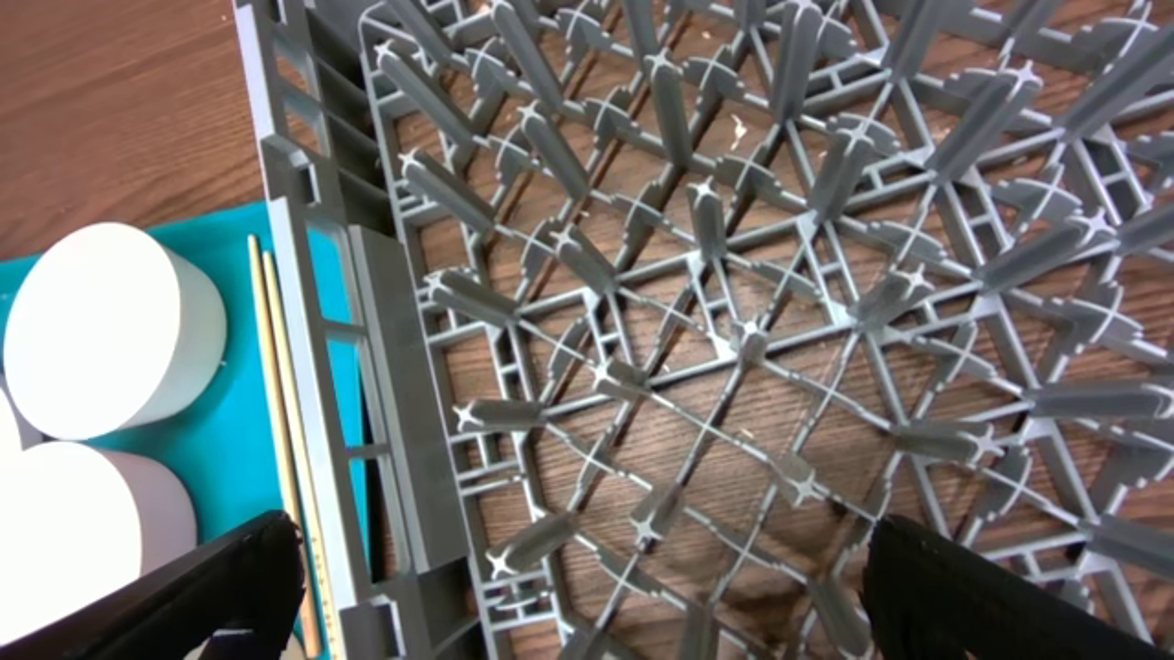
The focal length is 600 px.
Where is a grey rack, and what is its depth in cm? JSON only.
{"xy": [349, 63], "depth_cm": 33.6}
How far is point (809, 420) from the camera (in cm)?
24.9
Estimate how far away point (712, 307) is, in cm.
27.3
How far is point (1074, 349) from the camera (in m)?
0.23
